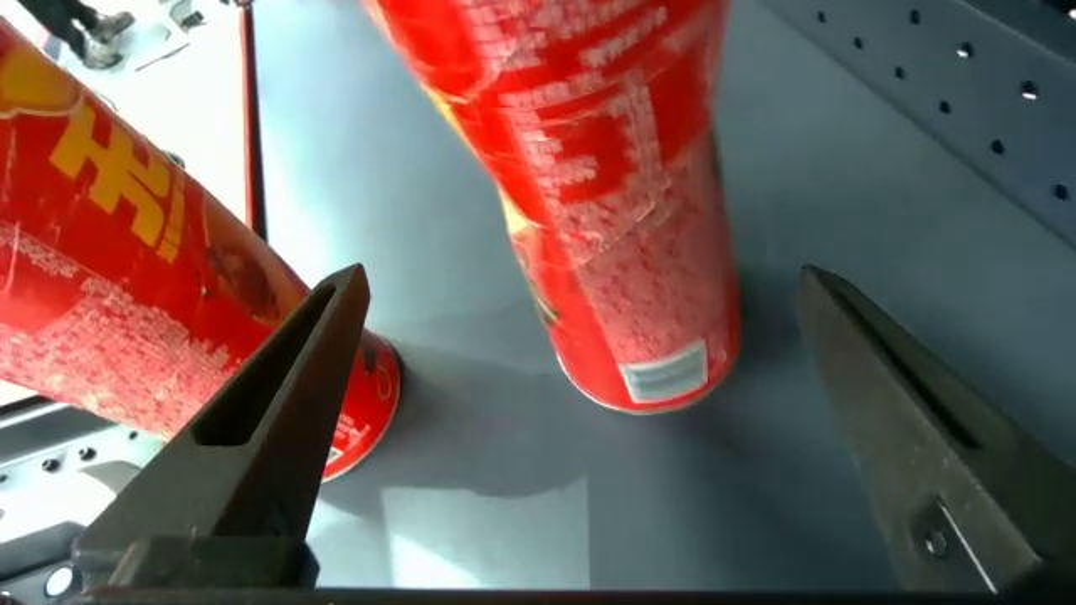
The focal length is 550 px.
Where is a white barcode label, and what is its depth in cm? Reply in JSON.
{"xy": [663, 378], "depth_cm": 16.0}
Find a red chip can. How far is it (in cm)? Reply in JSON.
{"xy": [147, 294], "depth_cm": 12.2}
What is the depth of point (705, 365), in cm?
16.1
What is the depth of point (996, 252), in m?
0.18
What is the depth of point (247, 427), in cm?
8.5
